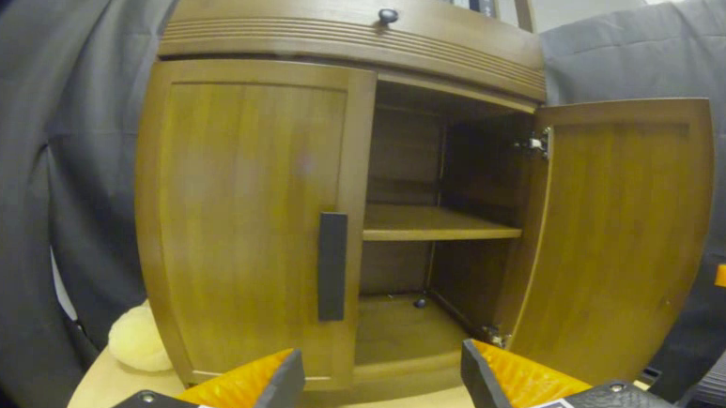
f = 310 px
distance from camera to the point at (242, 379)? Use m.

Somewhere near 0.096 m.

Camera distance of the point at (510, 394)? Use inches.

The depth is 2.9 in.

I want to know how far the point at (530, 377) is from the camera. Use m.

It's 0.083 m away.

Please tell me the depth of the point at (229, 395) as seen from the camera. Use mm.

That's 82 mm.

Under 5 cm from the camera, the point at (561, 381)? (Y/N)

N

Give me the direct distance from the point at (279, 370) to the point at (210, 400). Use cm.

They're about 3.9 cm apart.

